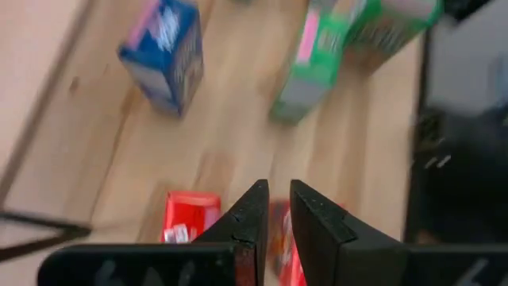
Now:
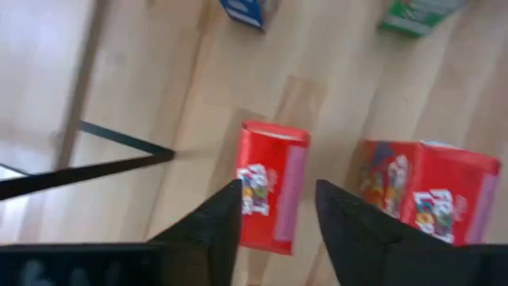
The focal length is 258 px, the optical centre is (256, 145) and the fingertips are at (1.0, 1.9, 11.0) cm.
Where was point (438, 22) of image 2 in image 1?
[306, 113]
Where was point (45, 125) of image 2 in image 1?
out of view
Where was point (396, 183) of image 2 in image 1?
[287, 232]
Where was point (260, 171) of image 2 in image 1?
[183, 231]
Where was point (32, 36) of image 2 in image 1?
out of view
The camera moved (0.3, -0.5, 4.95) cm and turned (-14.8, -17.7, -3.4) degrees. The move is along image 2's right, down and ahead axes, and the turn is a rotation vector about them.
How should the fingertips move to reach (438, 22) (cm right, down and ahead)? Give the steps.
Match in image 1: (306, 113)
Lens distortion: small, but the point shifts too little to triangulate reliably
Depth ≈ 20.3 cm
Right of the camera ≈ 14.6 cm
Down from the camera ≈ -9.8 cm
From the fingertips = (right, down, depth) − fingertips = (14.6, -9.8, 20.3) − (1.0, 1.9, 11.0) = (13.6, -11.7, 9.3) cm
If I closed now, would that point be between the fingertips? no
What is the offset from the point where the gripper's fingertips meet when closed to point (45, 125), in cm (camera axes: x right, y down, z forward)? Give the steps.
Match in image 1: out of view, so can't triangulate
Depth ≈ 14.1 cm
Right of the camera ≈ -11.7 cm
Down from the camera ≈ -1.1 cm
From the fingertips = (right, down, depth) − fingertips = (-11.7, -1.1, 14.1) − (1.0, 1.9, 11.0) = (-12.7, -3.0, 3.1) cm
If I closed now, would that point be between the fingertips? no
